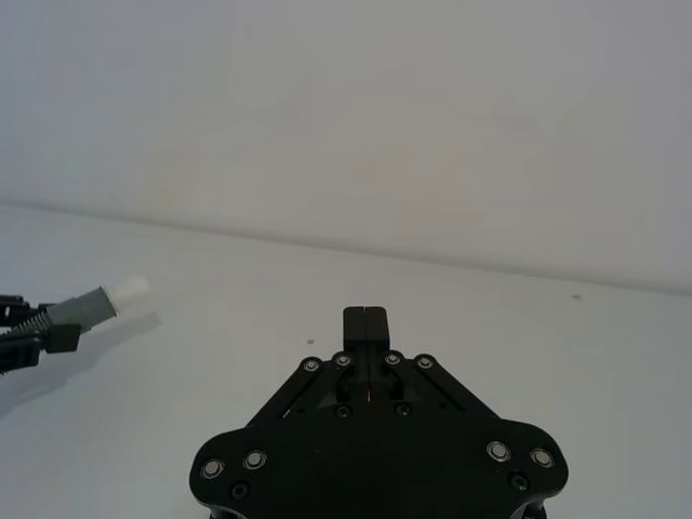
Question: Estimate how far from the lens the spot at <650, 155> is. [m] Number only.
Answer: 0.400

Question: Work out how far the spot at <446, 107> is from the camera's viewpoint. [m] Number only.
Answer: 0.412

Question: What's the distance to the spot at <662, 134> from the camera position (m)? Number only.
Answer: 0.389

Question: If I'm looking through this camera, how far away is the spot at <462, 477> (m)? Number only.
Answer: 0.095

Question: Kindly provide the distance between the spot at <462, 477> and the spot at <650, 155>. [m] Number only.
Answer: 0.428

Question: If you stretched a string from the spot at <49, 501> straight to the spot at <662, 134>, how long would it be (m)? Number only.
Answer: 0.547

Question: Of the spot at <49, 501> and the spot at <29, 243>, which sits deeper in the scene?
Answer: spot at <29, 243>

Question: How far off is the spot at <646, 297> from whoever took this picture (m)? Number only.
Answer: 0.443

